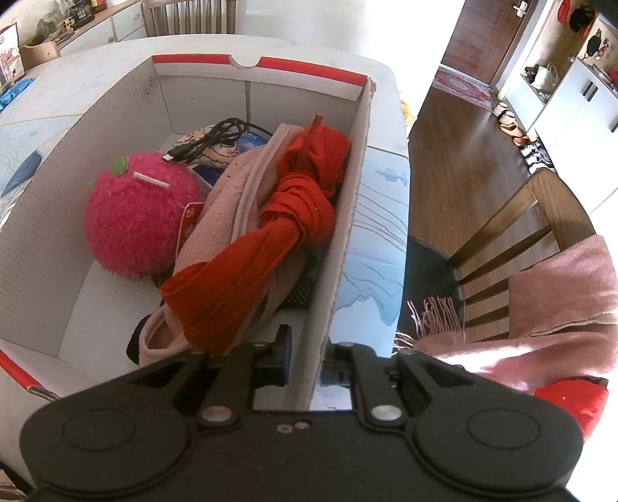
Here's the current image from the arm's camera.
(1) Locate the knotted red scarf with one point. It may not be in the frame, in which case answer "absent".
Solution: (x=286, y=224)
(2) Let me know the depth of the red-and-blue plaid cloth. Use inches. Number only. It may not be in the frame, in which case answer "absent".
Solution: absent
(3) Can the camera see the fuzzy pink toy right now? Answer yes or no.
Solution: Yes.
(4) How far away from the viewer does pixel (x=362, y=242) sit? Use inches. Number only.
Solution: 9.9
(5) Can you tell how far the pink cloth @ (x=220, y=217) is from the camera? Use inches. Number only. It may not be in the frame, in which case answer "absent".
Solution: 6.8
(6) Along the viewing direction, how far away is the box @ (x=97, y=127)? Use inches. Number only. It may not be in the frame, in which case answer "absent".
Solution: 6.9
